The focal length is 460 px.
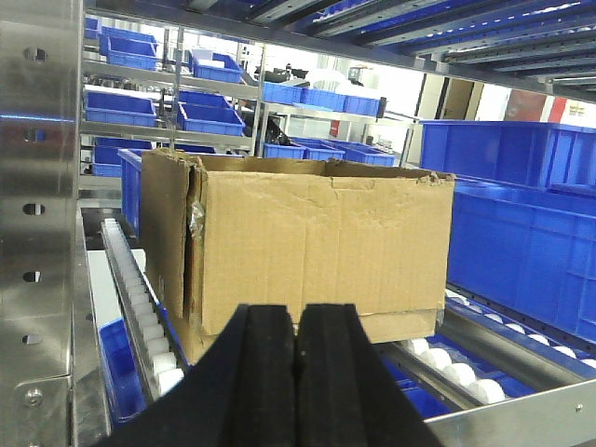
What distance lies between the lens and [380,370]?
8.7 centimetres

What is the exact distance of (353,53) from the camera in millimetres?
1003

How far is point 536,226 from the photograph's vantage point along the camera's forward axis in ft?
2.33

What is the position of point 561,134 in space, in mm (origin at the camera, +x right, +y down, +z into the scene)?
(606, -154, 1028)

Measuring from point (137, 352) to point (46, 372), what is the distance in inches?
5.19

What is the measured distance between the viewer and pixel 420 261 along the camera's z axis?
538mm

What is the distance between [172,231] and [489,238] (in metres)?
0.57

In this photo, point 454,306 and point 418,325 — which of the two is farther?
point 454,306

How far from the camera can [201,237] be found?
423 mm

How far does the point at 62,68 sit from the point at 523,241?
708 mm

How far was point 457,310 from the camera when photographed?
67.9cm

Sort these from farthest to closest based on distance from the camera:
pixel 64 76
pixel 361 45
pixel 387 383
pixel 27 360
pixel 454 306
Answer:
pixel 361 45
pixel 454 306
pixel 27 360
pixel 64 76
pixel 387 383

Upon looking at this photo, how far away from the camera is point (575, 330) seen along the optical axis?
67.7 cm

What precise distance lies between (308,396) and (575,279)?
29.13 inches

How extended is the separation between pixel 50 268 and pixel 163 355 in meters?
0.18

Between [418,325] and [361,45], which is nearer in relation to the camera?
[418,325]

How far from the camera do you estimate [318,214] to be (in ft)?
1.54

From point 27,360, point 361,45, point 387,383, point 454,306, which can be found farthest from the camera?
point 361,45

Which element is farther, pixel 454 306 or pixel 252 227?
pixel 454 306

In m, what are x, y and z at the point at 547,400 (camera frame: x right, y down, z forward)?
(0.242, 0.184, 0.433)

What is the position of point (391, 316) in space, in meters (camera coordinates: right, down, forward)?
(0.122, 0.132, 0.540)

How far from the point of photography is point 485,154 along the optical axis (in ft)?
3.78

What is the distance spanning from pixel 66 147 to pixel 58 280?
10.2 cm
